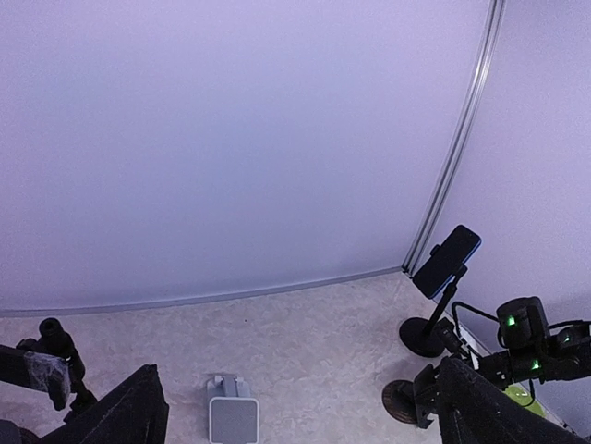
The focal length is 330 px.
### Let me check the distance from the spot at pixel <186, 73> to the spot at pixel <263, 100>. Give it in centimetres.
Estimated: 14 cm.

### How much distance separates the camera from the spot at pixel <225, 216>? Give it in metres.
Looks like 0.59 m.

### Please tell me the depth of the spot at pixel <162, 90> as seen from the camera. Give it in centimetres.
I'd say 43 cm.

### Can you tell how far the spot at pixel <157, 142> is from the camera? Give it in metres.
0.46 m or so.

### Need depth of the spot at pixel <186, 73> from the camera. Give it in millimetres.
Looks like 429 mm.

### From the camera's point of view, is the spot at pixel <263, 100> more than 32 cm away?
yes

